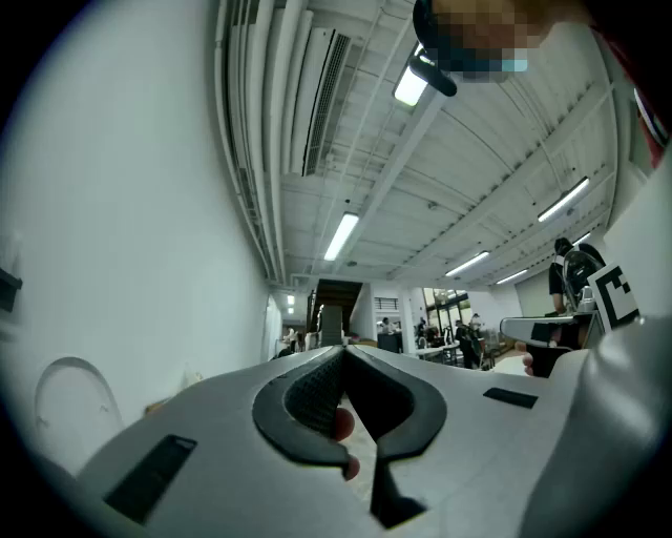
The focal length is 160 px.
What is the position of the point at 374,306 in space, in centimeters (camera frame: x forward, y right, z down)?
(358.0, 77.7, 91.5)

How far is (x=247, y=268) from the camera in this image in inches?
84.97

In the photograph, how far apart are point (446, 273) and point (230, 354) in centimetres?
411.2

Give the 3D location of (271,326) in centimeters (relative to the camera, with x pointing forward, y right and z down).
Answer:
(359.7, -171.1, 146.5)

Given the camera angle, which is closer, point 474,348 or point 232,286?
point 232,286

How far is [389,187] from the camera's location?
1561 millimetres

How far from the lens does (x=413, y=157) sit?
53.65 inches

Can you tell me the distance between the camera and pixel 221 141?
0.94m

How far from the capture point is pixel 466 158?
4.112ft

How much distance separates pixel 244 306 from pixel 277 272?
1.07m

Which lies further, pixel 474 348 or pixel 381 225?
pixel 474 348

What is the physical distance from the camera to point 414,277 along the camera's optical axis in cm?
377.9

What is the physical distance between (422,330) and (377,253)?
2.71 meters

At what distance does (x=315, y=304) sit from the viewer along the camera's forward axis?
3674 millimetres

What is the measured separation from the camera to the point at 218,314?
136.4 cm

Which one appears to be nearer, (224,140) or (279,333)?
(224,140)

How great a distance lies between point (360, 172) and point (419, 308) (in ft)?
12.89
